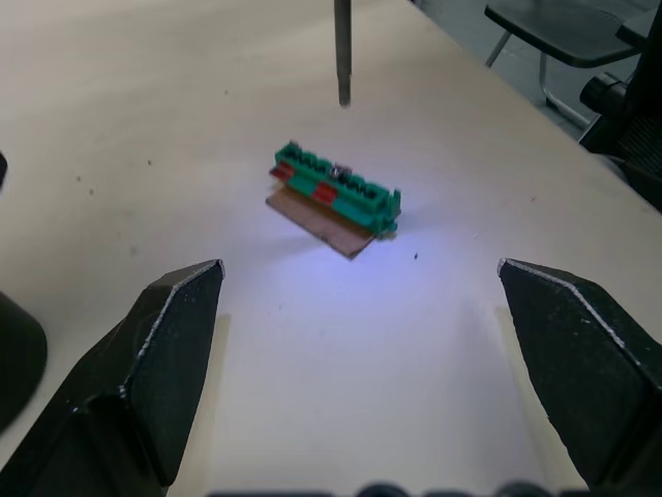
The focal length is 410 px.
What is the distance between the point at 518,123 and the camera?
168mm

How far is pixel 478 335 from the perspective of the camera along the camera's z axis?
0.113 m

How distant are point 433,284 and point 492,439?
46 millimetres

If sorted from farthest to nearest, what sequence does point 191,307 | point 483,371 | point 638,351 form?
point 483,371 → point 191,307 → point 638,351

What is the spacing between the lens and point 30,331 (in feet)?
0.364

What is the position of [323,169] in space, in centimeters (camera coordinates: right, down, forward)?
(-0.3, -2.7, 13.9)

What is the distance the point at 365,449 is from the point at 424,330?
0.118ft

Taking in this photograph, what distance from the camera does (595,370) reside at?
6.7 centimetres

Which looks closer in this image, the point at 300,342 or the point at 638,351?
the point at 638,351

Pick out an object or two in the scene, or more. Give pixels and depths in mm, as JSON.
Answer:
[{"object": "small green block", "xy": [337, 196], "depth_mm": 134}]

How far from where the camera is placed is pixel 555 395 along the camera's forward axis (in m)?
0.077

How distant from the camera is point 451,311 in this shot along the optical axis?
0.118 m

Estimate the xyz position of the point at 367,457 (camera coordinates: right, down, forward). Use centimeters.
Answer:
(0.9, 5.0, 9.6)

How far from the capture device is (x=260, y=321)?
0.394ft

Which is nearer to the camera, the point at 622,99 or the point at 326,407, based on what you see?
the point at 326,407

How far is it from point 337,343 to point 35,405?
83mm

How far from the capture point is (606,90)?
0.462m
